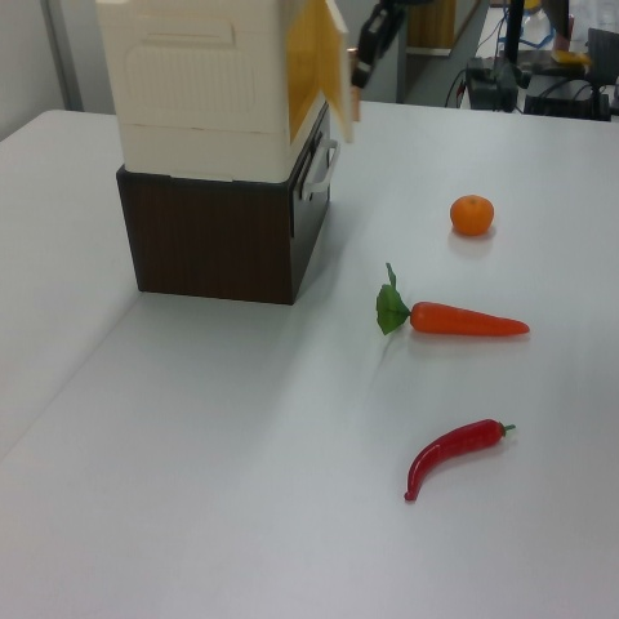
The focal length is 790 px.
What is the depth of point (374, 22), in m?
0.98
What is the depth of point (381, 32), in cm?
97.1
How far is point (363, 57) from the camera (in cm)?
102.0
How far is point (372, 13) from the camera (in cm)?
100.4
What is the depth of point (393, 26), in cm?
100.2
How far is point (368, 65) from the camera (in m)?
1.04
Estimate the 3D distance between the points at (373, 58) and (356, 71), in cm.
4.4
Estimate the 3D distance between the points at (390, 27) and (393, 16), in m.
0.02
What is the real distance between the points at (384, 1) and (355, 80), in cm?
11.8
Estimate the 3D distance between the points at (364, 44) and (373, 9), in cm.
4.8
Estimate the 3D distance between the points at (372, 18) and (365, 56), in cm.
4.6
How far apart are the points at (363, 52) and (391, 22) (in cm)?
5.0
